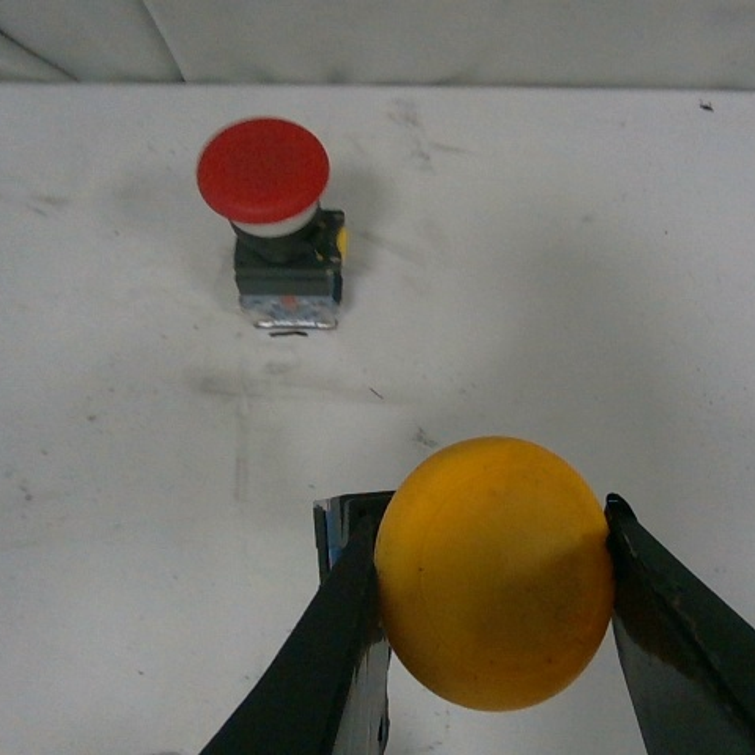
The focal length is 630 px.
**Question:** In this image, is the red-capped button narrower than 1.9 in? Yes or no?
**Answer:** yes

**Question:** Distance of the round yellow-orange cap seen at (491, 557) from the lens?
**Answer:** 3.4 in

